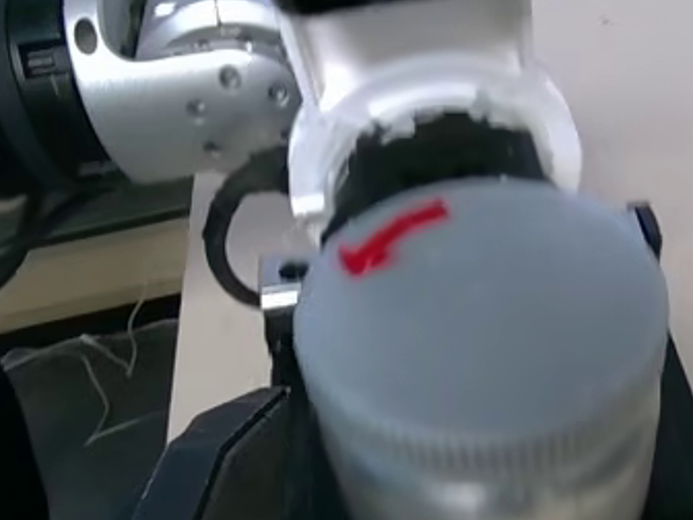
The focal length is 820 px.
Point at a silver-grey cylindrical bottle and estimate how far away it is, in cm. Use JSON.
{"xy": [481, 318], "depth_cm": 11.3}
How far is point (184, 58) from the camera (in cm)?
20.1
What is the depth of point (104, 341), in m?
1.227
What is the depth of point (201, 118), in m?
0.211
